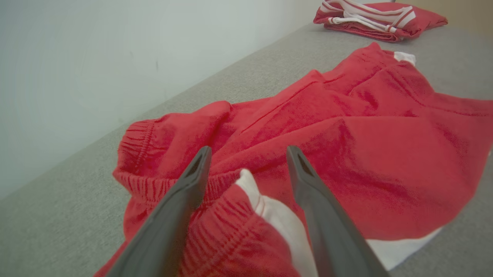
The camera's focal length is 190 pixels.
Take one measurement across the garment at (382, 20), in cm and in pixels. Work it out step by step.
Real size ≈ 22.4 cm
Edges: (316, 13), (434, 26)
Apparent size = √((434 - 316)² + (26 - 13)²) = 119 px
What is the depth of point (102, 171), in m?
0.174
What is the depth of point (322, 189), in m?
0.082
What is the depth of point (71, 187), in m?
0.164
